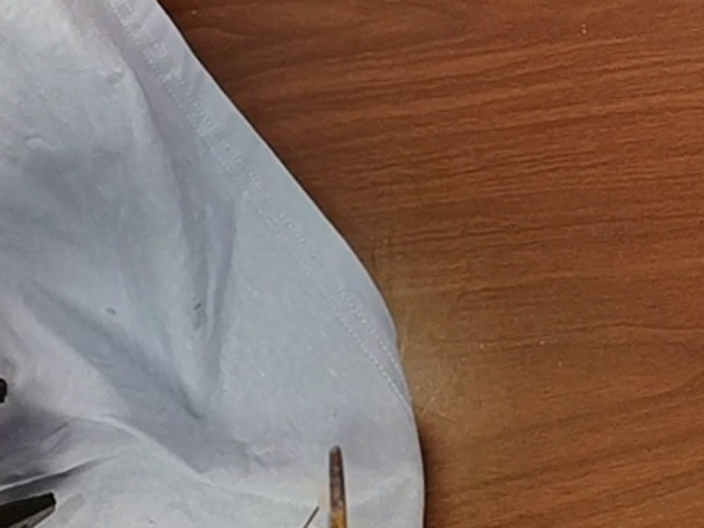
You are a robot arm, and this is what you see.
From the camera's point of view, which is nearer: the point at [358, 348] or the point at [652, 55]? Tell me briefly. The point at [358, 348].
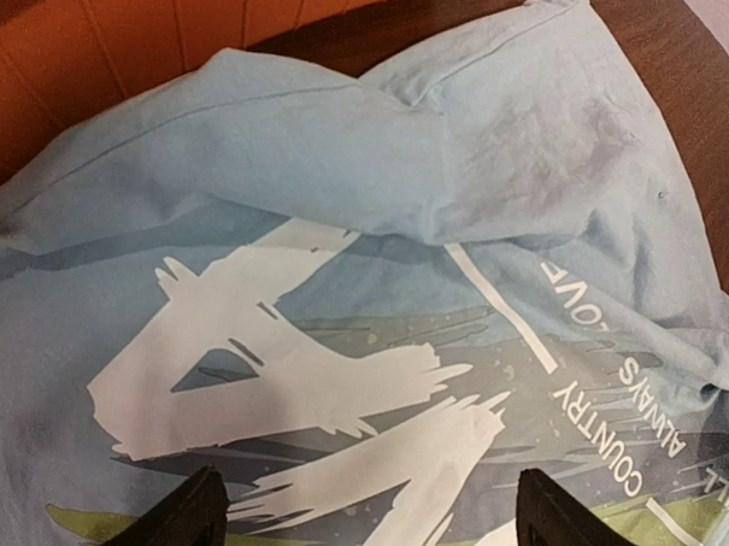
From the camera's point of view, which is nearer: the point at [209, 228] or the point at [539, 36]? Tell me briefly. The point at [209, 228].
